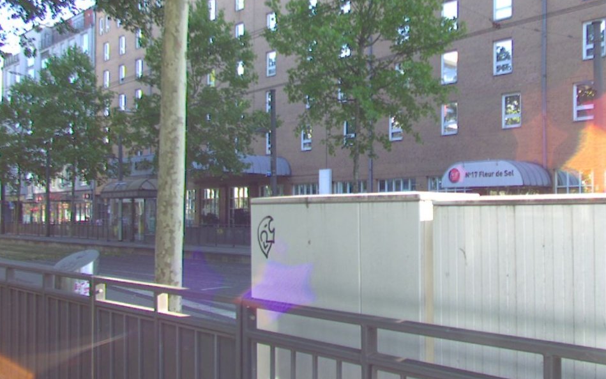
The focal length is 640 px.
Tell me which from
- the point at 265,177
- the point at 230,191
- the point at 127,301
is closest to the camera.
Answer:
the point at 127,301

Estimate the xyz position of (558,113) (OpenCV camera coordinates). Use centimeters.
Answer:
(1224, -355, 2958)

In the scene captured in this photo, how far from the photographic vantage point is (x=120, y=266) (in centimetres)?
2256

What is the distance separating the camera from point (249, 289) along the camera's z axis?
14.4m

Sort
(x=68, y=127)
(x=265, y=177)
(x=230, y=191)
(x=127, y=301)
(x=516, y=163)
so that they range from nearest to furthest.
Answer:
(x=127, y=301) < (x=265, y=177) < (x=516, y=163) < (x=68, y=127) < (x=230, y=191)

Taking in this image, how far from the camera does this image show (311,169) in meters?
42.8

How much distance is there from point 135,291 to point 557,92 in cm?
2426

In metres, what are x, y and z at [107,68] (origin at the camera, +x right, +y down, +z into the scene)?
(-19.41, -11.73, 66.38)

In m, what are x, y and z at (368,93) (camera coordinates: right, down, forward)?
(2.01, -2.84, 19.37)

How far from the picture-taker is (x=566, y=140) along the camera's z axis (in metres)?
29.2

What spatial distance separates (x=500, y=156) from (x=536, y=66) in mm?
4611

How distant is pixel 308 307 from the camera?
1133 centimetres

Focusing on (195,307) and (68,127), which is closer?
(195,307)

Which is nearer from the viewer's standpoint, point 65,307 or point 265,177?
point 65,307

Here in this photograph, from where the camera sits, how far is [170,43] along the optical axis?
4.32 meters

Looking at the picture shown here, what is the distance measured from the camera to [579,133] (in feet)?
94.3

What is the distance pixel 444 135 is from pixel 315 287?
2242 centimetres

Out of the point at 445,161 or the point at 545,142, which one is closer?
the point at 545,142

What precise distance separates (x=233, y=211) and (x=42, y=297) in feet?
128

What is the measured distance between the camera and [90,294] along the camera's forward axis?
5.88 metres

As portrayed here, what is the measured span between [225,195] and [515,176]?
27013mm

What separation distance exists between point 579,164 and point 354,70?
1385 centimetres

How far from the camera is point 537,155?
3034 cm
